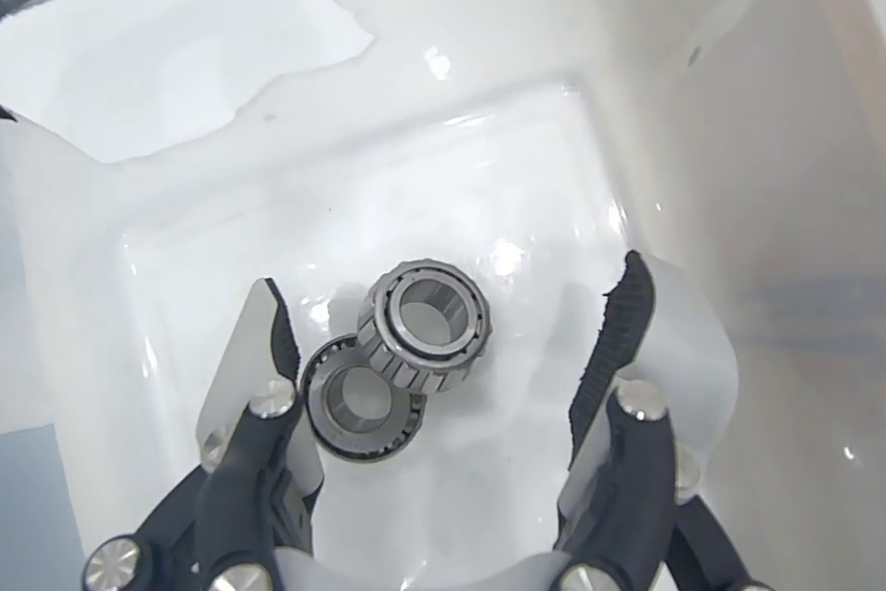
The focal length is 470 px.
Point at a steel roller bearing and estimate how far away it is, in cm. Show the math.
Pixel: (424, 325)
Endpoints: (388, 380), (459, 270)
Span in the image = √((459 - 388)² + (380 - 270)²) = 131 px
Actual span ≈ 3.6 cm
Depth = focal length · actual span / span in the image = 470 · 3.6 / 131 = 12.9 cm
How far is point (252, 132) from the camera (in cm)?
16.1
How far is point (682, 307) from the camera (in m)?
0.091
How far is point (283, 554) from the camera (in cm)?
6.3
